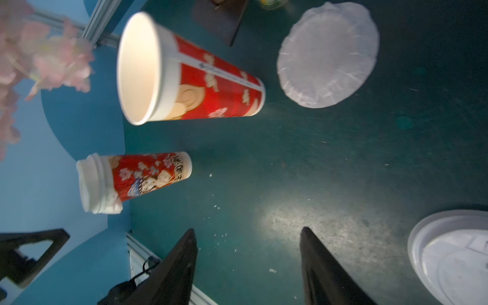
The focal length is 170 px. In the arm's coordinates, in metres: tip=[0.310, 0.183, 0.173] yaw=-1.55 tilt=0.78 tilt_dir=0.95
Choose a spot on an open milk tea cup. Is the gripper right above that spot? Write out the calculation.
Open milk tea cup: at (190, 79)
Spot straight below the gripper: (322, 186)
Offset right in the image ≈ -0.073 m
Offset up in the image ≈ 0.105 m
Image right, in the arm's axes = (cos(yaw), sin(yaw)) = (cos(-1.55), sin(-1.55)) = (0.021, -1.000)
Image up, in the arm's axes = (-sin(yaw), cos(yaw)) = (1.000, 0.021)
Move = offset right · image right + offset up · image up = -0.073 · (0.021, -1.000) + 0.105 · (1.000, 0.021) = (0.103, 0.075) m
Goal = tip + move = (0.310, 0.183) + (0.103, 0.075) = (0.413, 0.258) m
Length of the move = √(0.103² + 0.075²) = 0.127 m
Lined up (within 0.02 m)? 0.127 ≥ 0.02, so no
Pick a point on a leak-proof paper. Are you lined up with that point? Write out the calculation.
Leak-proof paper: at (327, 55)
Spot straight below the gripper: (322, 186)
Offset right in the image ≈ 0.005 m
Offset up in the image ≈ 0.151 m
Image right, in the arm's axes = (cos(yaw), sin(yaw)) = (cos(-1.55), sin(-1.55)) = (0.021, -1.000)
Image up, in the arm's axes = (-sin(yaw), cos(yaw)) = (1.000, 0.021)
Move = offset right · image right + offset up · image up = 0.005 · (0.021, -1.000) + 0.151 · (1.000, 0.021) = (0.151, -0.002) m
Goal = tip + move = (0.310, 0.183) + (0.151, -0.002) = (0.461, 0.181) m
Length of the move = √(0.151² + (-0.002)²) = 0.151 m
Lined up (within 0.02 m)? 0.151 ≥ 0.02, so no
